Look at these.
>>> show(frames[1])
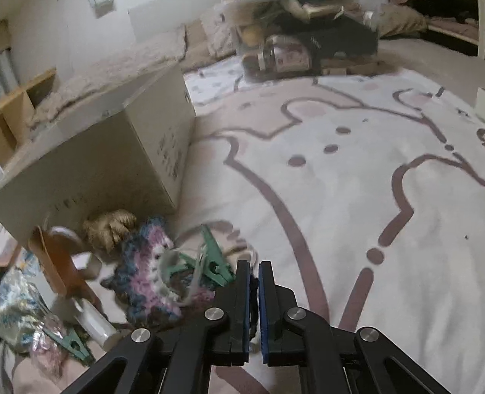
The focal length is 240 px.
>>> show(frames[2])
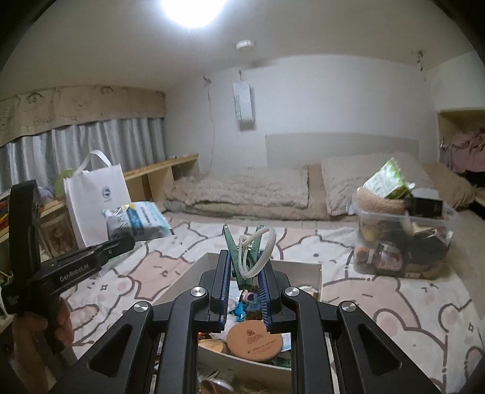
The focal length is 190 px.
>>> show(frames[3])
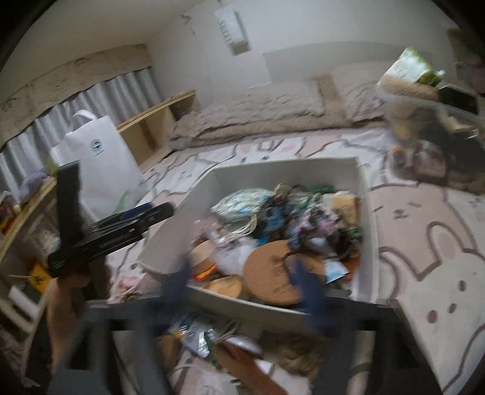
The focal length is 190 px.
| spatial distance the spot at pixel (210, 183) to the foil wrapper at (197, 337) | 305 millimetres. |
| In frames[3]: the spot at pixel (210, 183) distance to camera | 407 millimetres. |
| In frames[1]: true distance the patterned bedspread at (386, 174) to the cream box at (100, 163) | 266 millimetres. |
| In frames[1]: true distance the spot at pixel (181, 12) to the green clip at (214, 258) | 1305 millimetres. |
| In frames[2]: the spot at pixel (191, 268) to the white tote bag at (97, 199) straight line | 425 millimetres. |
